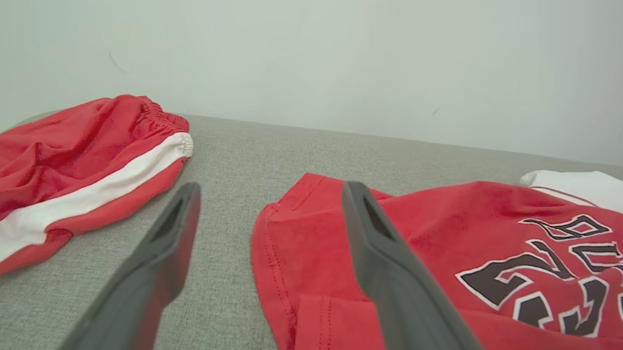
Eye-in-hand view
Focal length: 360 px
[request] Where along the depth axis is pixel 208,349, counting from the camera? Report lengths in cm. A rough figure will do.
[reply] 19 cm
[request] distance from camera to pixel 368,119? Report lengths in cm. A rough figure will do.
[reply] 64 cm
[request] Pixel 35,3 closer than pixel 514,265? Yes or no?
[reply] no
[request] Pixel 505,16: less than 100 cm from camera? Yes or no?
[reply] yes
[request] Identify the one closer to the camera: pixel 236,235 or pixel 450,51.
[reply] pixel 236,235
